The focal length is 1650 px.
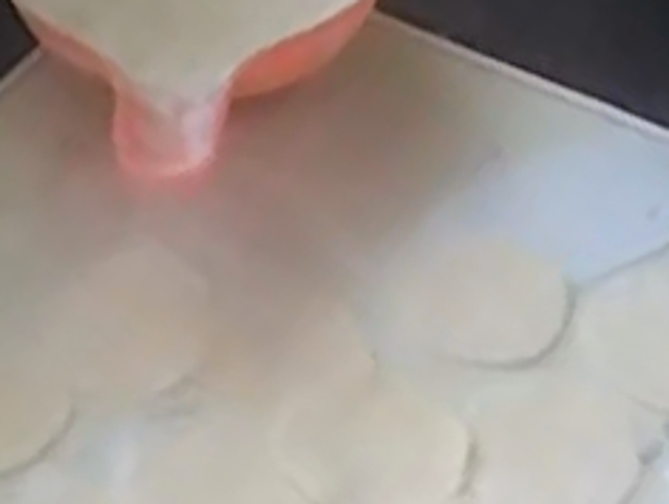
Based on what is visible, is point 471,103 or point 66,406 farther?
point 471,103

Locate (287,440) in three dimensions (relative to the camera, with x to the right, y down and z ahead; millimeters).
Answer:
(-17, 68, 592)

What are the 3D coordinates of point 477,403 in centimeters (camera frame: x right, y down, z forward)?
(5.2, 5.6, 61.0)

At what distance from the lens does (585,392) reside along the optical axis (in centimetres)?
61.5

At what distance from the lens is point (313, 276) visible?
2.156 ft

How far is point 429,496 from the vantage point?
1.892 ft

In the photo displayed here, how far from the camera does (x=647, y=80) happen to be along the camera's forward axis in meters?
0.73

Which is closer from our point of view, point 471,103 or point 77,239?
point 77,239

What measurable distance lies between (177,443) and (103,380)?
0.04m

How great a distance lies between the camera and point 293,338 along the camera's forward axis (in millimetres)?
633

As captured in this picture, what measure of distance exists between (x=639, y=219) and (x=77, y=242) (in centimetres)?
22.5

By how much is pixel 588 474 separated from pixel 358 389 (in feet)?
0.29

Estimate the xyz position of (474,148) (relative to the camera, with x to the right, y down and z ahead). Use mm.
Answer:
(58, -43, 708)

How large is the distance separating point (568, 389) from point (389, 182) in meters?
0.13

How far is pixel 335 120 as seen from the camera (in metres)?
0.71

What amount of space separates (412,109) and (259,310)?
0.432 feet

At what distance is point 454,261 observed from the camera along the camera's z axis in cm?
66.1

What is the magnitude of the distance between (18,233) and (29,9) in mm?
89

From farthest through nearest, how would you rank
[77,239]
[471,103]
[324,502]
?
[471,103]
[77,239]
[324,502]

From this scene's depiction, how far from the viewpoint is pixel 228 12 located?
731 mm

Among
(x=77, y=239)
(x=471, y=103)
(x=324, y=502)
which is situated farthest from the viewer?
(x=471, y=103)

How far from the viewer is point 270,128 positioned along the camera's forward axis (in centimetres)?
70.7

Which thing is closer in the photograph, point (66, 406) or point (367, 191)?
point (66, 406)
